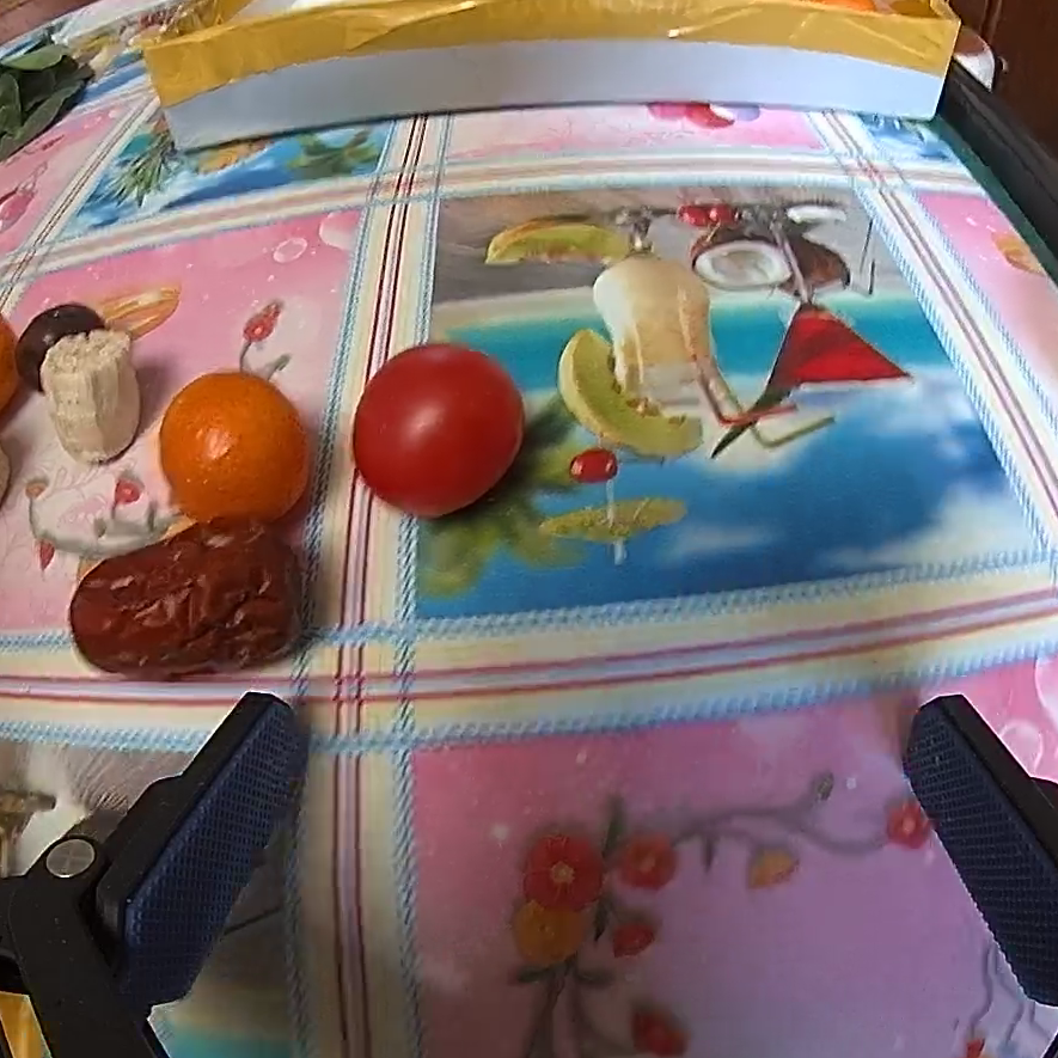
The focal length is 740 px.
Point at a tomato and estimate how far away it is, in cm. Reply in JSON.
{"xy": [438, 421], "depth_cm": 12.0}
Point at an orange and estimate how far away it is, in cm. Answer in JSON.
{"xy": [232, 447], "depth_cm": 11.5}
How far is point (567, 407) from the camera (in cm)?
15.2
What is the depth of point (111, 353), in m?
0.14
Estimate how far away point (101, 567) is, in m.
0.10
